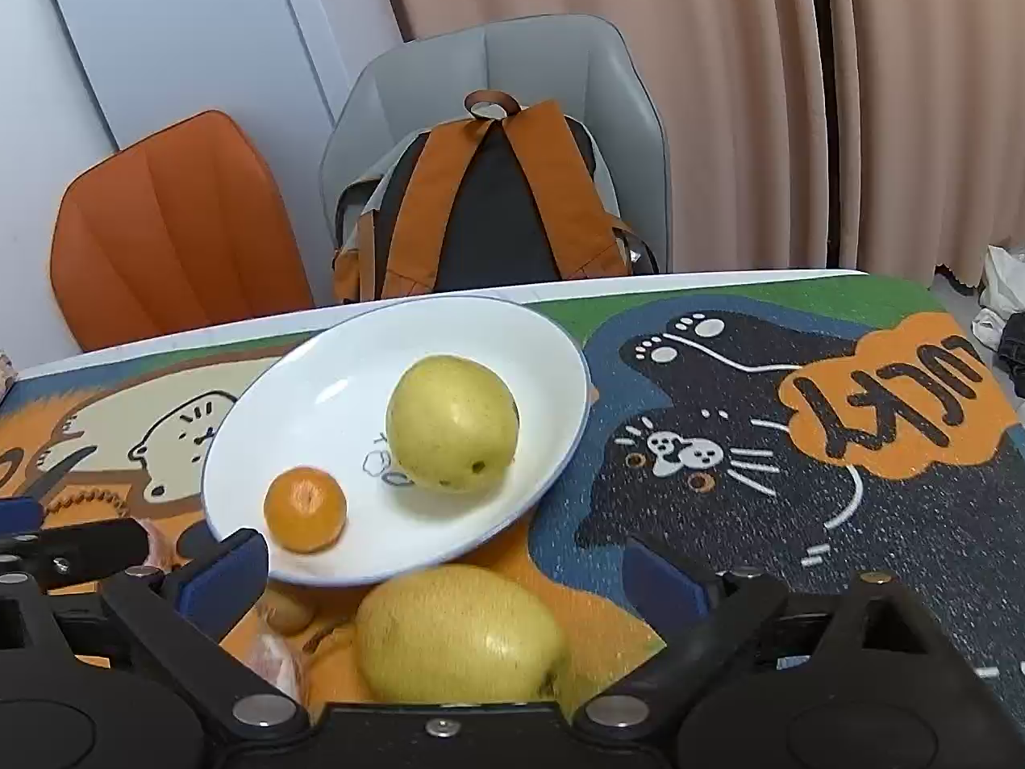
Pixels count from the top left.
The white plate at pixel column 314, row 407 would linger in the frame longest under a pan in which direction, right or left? Left
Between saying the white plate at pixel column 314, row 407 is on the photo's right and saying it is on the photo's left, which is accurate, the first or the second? The second
